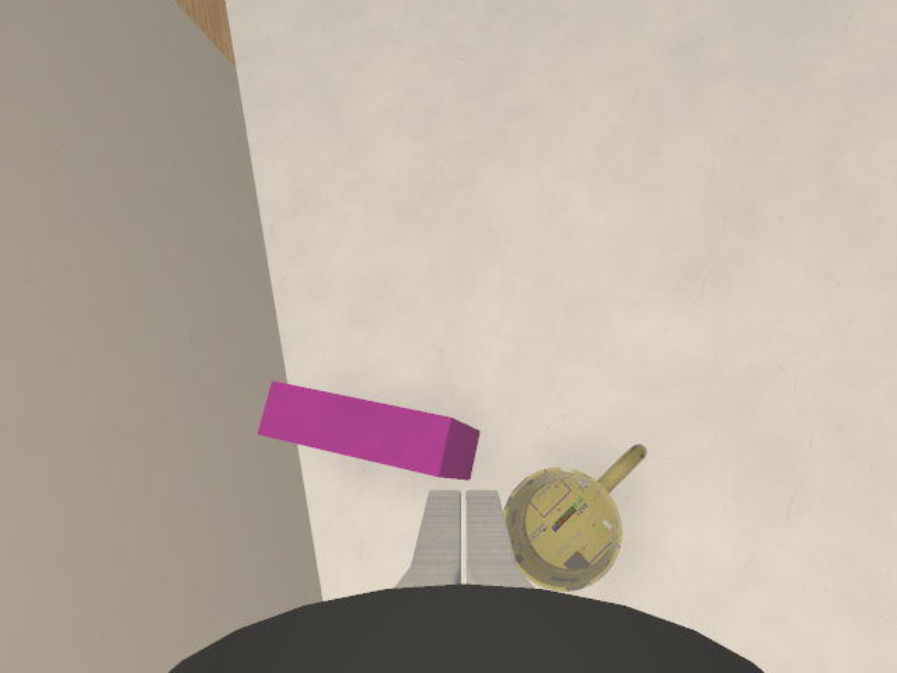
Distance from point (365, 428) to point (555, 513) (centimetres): 14.9 centimeters
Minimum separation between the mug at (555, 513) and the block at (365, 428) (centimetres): 4.2 centimeters
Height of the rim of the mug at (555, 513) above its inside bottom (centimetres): 6.8 centimeters
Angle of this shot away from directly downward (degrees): 20°
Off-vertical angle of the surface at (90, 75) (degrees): 0°
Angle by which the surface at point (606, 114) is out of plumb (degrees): 90°
